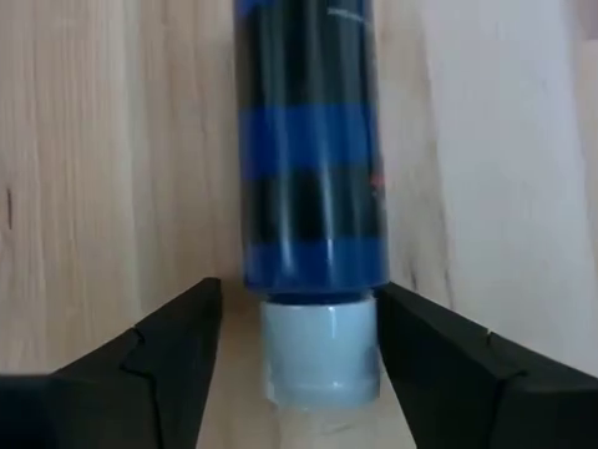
How much is the width of the white cap? Give it in millimetres. No need to be exact. Leave out the unit. 24
Between the white cap @ (319,337) and the small blue paint bottle @ (305,70), what's the distance? Give it in millimetres. No need to be exact. Leave out the unit. 54
